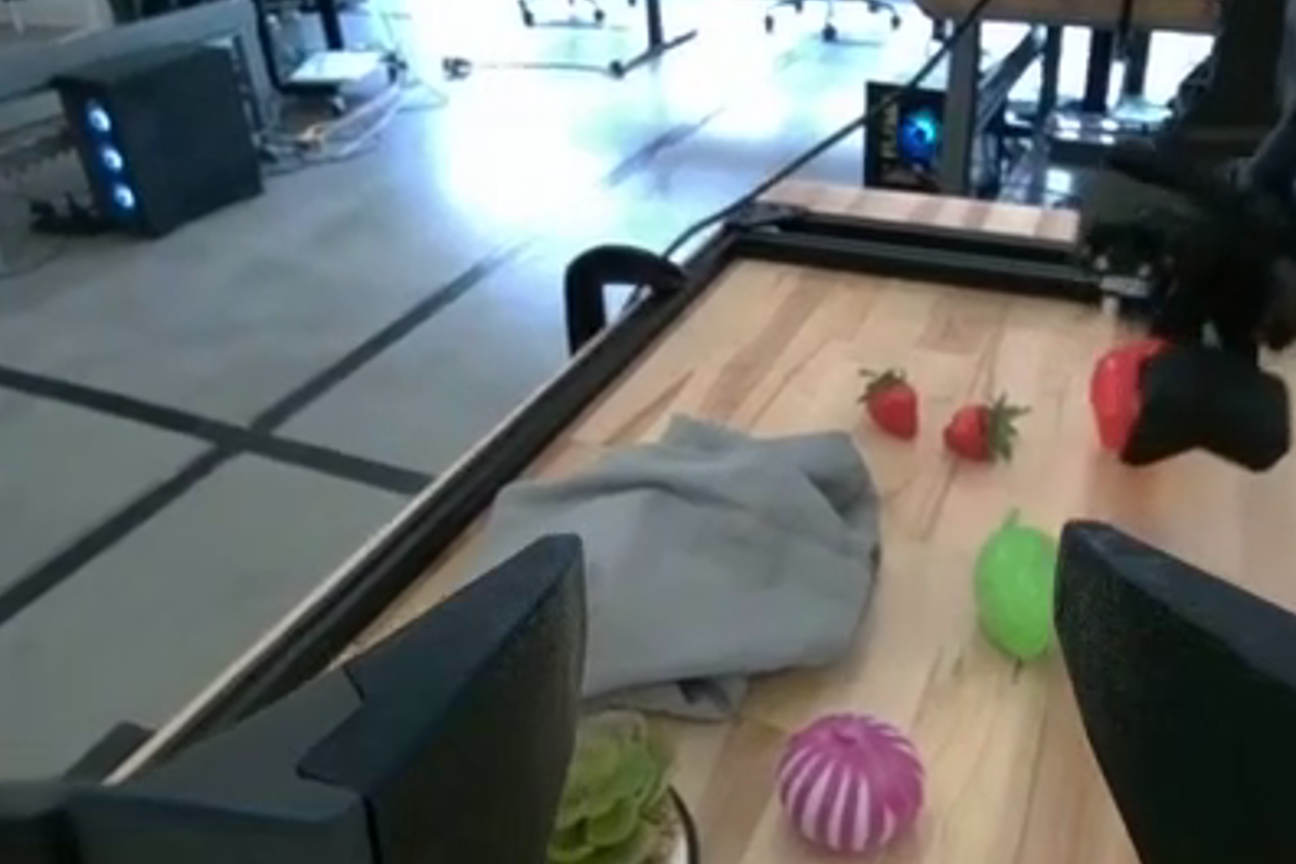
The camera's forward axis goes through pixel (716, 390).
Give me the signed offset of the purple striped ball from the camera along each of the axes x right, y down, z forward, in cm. 4.9, 14.2, 39.8
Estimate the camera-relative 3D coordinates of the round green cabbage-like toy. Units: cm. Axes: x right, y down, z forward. 13.9, 8.0, 49.5
